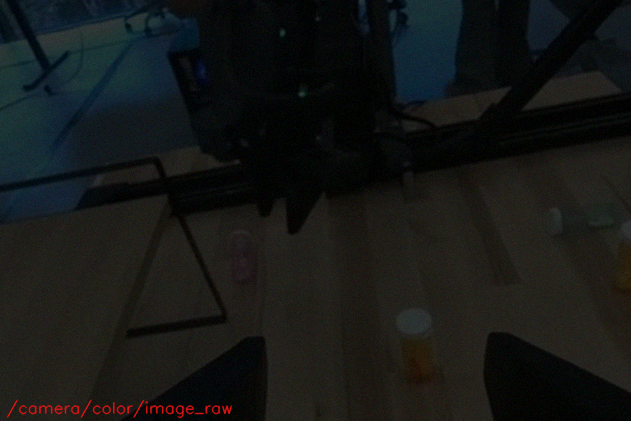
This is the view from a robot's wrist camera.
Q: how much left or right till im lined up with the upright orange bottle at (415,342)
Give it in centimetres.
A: right: 5.7
